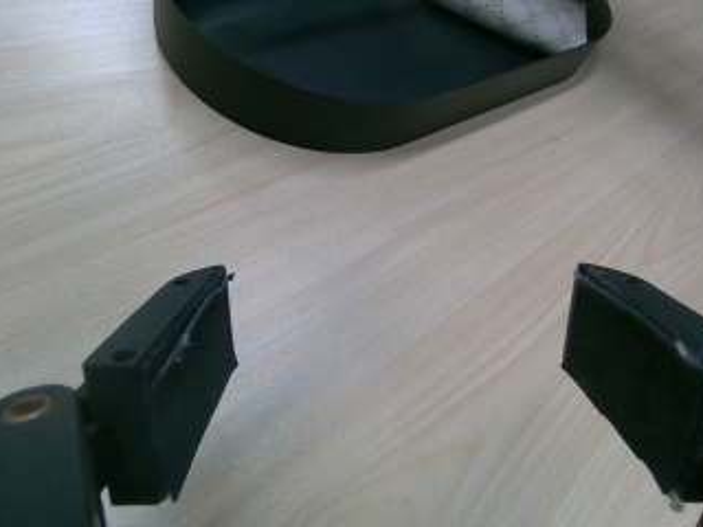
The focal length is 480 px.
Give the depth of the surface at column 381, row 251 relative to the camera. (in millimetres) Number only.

187

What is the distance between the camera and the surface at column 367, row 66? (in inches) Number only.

10

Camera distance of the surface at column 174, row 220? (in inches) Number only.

7

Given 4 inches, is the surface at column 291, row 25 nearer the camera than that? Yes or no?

no

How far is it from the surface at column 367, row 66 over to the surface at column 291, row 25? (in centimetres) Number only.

4

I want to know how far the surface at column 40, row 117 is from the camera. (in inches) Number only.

7

